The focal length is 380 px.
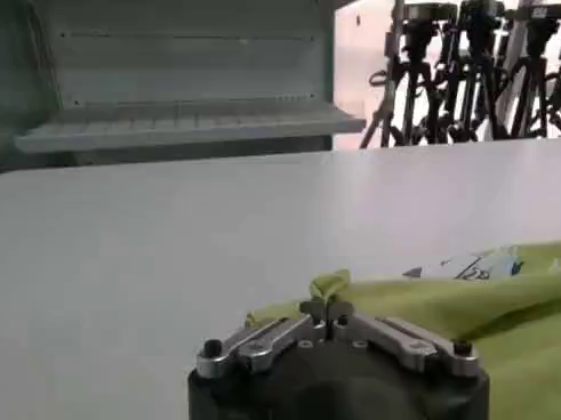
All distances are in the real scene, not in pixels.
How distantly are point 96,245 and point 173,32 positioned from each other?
108.8 cm

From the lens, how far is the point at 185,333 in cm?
24.1

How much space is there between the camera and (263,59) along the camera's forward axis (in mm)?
1326

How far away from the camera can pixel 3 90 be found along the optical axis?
0.935 meters

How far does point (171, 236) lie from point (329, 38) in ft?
3.979

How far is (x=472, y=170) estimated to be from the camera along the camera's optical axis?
525 millimetres

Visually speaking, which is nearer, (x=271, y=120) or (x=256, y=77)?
(x=271, y=120)

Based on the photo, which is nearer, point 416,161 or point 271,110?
point 416,161

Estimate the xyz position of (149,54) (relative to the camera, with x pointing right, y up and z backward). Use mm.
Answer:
(-421, 502, -1241)

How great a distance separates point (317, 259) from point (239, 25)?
3.826 feet

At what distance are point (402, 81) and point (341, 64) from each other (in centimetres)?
24.5

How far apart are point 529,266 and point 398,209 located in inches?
5.56

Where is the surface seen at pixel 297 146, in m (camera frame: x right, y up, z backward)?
(0.068, 0.242, -1.447)

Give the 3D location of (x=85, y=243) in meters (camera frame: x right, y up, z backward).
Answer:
(-0.174, -0.030, -0.347)

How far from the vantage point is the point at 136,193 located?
454 millimetres

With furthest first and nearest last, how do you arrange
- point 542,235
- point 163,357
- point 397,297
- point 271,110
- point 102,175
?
point 271,110 → point 102,175 → point 542,235 → point 397,297 → point 163,357

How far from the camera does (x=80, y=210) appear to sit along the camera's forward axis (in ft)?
1.353

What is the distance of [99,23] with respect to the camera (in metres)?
1.181

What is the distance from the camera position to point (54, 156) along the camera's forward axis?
1173mm

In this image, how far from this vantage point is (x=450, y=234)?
1.165ft

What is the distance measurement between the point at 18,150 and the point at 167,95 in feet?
1.616

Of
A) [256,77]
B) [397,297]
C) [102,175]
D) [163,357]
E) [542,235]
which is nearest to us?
[163,357]

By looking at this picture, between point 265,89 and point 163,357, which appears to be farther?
point 265,89
